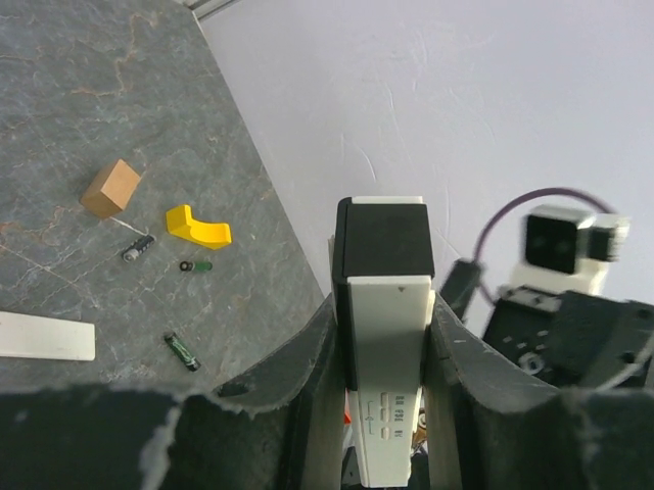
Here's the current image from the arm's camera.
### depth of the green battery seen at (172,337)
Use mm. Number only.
409

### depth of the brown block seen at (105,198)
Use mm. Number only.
369

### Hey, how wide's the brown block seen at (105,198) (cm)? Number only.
3.3

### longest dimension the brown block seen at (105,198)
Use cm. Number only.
5.1

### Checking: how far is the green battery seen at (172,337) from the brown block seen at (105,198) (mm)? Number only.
136

